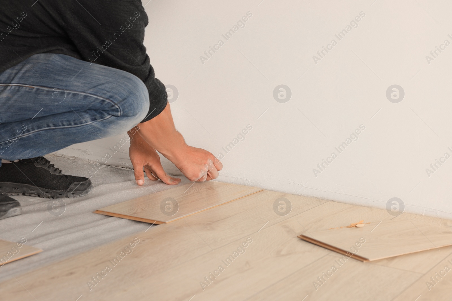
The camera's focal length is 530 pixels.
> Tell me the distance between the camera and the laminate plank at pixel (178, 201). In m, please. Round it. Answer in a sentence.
The estimated depth of the laminate plank at pixel (178, 201) from the camera is 1.3 m.
